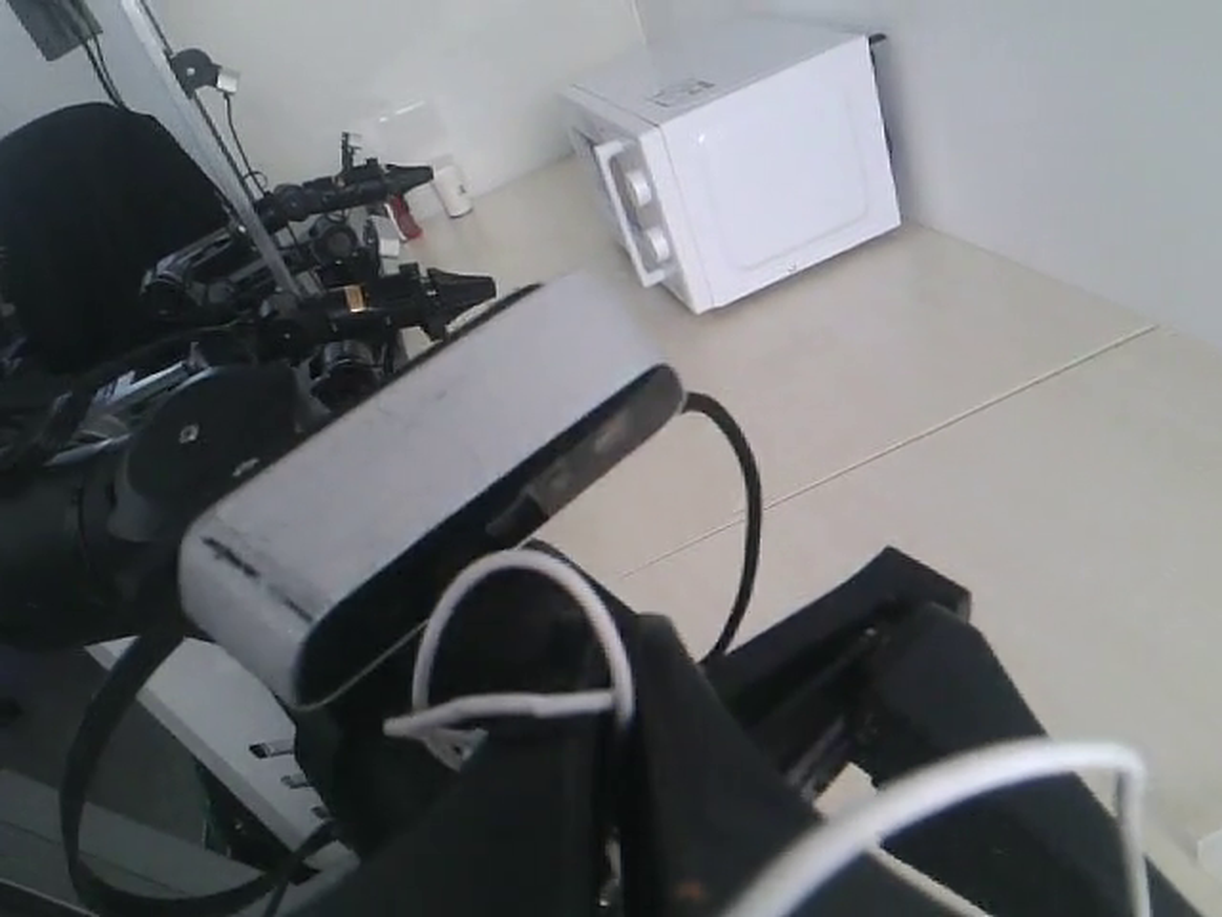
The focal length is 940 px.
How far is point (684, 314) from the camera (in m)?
1.241
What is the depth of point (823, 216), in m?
1.179
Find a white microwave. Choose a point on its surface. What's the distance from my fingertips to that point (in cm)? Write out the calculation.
Where the fingertips would meet: pixel (619, 685), depth ≈ 12.0 cm
White microwave: pixel (736, 163), depth ≈ 112.0 cm
Ahead = object depth − fingertip depth = 112.0 − 12.0 = 100.0 cm
Right of the fingertips ≈ 15.1 cm
Down from the fingertips ≈ -34.0 cm
Distance = √(ahead² + right² + down²) = √(100.0² + 15.1² + (-34.0)²) = 106.7 cm
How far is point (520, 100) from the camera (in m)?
2.005
